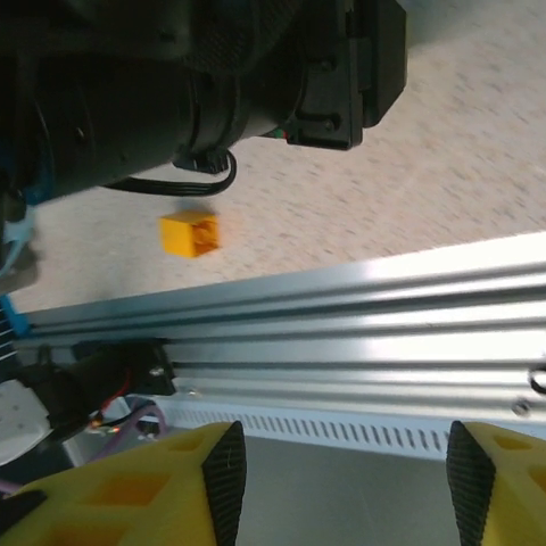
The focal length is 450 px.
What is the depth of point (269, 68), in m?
0.162
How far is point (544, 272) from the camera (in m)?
0.269
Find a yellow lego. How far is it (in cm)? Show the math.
Location: (190, 233)
Edges: (162, 234), (217, 234)
Span in the image = 217 - 162 = 55 px
Real span ≈ 4.7 cm
Depth = focal length · real span / span in the image = 450 · 4.7 / 55 = 38.5 cm
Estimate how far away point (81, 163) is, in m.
0.119
